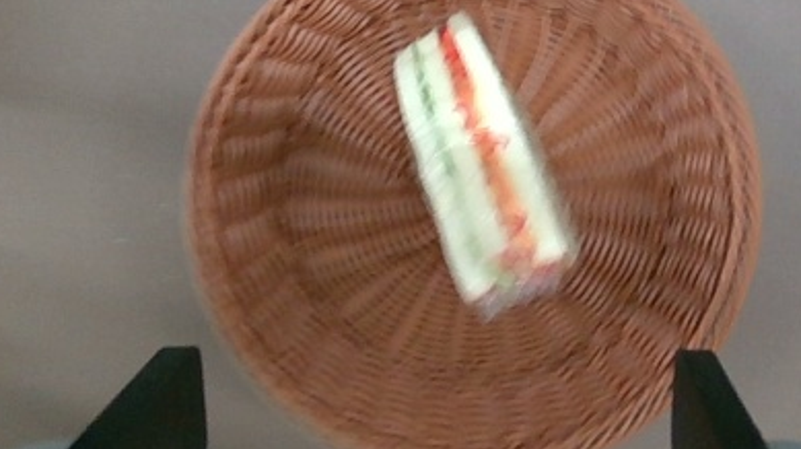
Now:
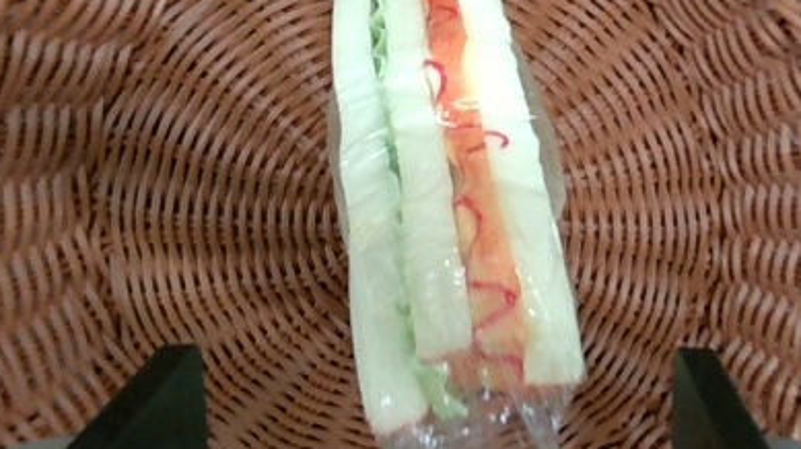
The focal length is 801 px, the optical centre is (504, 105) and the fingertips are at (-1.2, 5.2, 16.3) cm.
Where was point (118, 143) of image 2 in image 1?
[291, 187]
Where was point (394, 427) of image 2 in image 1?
[478, 295]
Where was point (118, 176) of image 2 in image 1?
[296, 206]
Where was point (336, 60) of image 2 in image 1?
[406, 116]
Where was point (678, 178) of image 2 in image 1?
[629, 133]
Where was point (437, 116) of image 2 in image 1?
[467, 137]
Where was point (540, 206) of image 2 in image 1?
[529, 174]
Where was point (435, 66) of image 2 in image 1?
[462, 108]
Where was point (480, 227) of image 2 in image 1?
[500, 191]
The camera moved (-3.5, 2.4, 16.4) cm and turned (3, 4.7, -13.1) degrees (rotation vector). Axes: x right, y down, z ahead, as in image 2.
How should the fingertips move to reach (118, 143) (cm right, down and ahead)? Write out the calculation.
Match in image 1: (291, 187)
Lens distortion: small
With the camera's turn undone = (291, 187) rotated by (-3, -4.7, 13.1) degrees = (200, 172)
Parallax in x = 200 − 118 = 82 px
Pixels from centre = 200 − 504 = -304 px
Depth = (focal length × move right − pixels from centre × move ahead) / parallax = (801 × (-3.5) − (-304) × 16.4) / 82 = (-2803.5 − (-4985.6)) / 82 = 2182.1 / 82 = 26.6 cm
Right of the camera = (x − centre x) × depth / focal length = (118 − 504) × 26.6 / 801 = -12.8 cm
Down from the camera = (y − centre y) × depth / focal length = (143 − 105) × 26.6 / 801 = 1.3 cm
Offset = (right, down, depth) − fingertips = (-12.8, 1.3, 26.6) − (-1.2, 5.2, 16.3) = (-11.6, -3.9, 10.3) cm
Would the fingertips close on that exact spot? no
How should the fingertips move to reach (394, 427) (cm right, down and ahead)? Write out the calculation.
Match in image 1: (478, 295)
Lens distortion: small
With the camera's turn undone = (478, 295) rotated by (-3, -4.7, 13.1) degrees = (363, 323)
Parallax in y = 323 − 427 = -104 px
Pixels from centre = 323 − 105 = 218 px
Depth = (focal length × move down − pixels from centre × move ahead) / parallax = (801 × 2.4 − 218 × 16.4) / (-104) = (1922.4 − 3575.2) / (-104) = -1652.8 / (-104) = 15.9 cm
Right of the camera = (x − centre x) × depth / focal length = (394 − 504) × 15.9 / 801 = -2.2 cm
Down from the camera = (y − centre y) × depth / focal length = (427 − 105) × 15.9 / 801 = 6.4 cm
Offset = (right, down, depth) − fingertips = (-2.2, 6.4, 15.9) − (-1.2, 5.2, 16.3) = (-1.0, 1.2, -0.4) cm
Would the fingertips close on that exact spot? maybe
